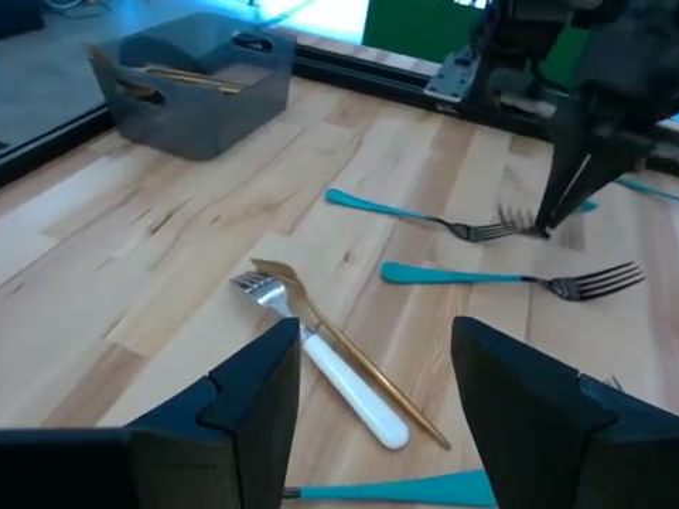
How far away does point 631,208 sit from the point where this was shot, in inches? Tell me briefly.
The camera sees point 631,208 at a depth of 18.7 in.
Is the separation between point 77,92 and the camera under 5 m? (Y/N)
Y.
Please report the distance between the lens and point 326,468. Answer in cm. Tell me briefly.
From where the picture was taken, point 326,468 is about 24.4 cm away.
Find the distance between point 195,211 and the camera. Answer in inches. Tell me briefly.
Measured from the camera, point 195,211 is 15.6 in away.
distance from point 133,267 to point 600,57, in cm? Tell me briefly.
The distance separating point 133,267 and point 600,57 is roughly 34.8 cm.
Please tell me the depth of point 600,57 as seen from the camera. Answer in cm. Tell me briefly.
In this image, the depth of point 600,57 is roughly 28.6 cm.
